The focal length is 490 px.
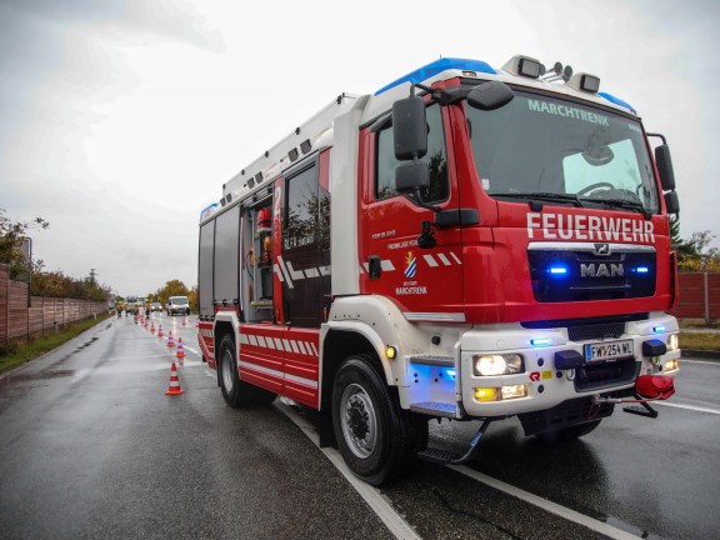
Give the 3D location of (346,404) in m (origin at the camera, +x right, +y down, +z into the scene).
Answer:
(-0.11, 1.13, 4.17)

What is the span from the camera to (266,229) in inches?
255

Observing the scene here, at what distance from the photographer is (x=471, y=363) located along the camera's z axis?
9.88 feet

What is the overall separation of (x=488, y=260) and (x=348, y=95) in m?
2.43

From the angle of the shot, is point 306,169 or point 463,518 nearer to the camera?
point 463,518

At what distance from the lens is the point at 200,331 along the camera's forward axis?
29.4ft

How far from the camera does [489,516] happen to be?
3212 mm

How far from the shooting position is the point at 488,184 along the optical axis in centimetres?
329

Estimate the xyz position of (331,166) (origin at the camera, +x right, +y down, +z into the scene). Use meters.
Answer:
(-0.26, -0.97, 4.63)

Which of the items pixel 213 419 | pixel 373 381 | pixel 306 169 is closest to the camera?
pixel 373 381

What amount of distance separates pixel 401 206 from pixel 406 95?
2.85 feet

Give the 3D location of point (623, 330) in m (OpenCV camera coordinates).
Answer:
(2.01, 0.46, 3.69)

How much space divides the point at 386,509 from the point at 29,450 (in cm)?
411

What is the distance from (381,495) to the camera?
3635 millimetres

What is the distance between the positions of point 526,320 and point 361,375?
1.39m

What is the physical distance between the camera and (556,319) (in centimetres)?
332

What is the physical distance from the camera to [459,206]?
3253 mm

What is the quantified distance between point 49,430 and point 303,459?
3605 millimetres

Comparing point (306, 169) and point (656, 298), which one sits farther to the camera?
point (306, 169)

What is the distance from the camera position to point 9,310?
1652 cm

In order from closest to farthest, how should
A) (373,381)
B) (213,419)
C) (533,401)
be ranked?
(533,401) → (373,381) → (213,419)

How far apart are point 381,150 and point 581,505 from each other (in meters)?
3.01
